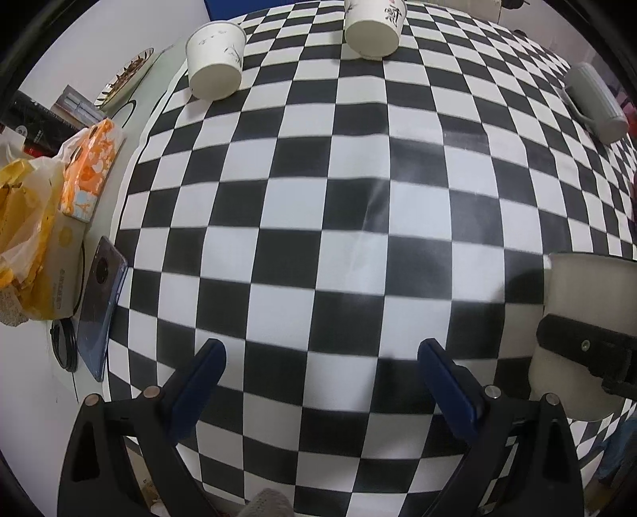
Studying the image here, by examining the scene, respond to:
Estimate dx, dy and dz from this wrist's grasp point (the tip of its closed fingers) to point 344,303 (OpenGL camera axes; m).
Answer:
(0.016, 0.013, -0.026)

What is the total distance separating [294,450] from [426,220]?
0.192 meters

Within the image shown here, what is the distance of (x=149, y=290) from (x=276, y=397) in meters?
0.144

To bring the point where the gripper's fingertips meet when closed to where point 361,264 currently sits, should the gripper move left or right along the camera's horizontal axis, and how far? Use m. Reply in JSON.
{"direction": "right", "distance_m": 0.027}

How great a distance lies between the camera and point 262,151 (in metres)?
0.183

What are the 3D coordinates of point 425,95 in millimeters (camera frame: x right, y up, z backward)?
(98, 163, -170)

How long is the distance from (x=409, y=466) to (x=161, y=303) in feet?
0.786

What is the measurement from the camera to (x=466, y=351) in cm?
13.9

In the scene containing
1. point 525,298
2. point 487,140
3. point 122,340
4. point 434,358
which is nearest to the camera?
point 434,358

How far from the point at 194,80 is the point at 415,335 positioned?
29.6 centimetres

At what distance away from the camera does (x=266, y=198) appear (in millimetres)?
175

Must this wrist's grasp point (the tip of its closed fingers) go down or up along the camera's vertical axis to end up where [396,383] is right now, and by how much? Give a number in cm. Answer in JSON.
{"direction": "down", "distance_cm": 4.1}

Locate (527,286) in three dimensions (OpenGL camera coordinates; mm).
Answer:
(159, -13, -137)

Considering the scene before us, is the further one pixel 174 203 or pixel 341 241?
pixel 174 203

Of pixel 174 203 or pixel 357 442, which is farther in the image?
pixel 174 203

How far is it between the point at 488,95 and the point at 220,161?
0.280 m

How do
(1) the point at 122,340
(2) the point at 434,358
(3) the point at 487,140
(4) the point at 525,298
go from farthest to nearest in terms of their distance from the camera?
1. (1) the point at 122,340
2. (3) the point at 487,140
3. (4) the point at 525,298
4. (2) the point at 434,358

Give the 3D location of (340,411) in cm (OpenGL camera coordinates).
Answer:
(1.3, -9.6, -14.6)

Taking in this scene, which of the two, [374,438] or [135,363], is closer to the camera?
[374,438]

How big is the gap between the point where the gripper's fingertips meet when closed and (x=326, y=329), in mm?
25

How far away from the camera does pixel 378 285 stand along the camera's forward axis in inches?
6.09

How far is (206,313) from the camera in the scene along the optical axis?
0.555 ft

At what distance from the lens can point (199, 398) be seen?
0.080 meters

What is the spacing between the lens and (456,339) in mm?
142

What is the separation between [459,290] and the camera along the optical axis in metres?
0.146

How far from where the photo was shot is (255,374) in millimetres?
157

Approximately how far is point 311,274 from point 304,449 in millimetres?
130
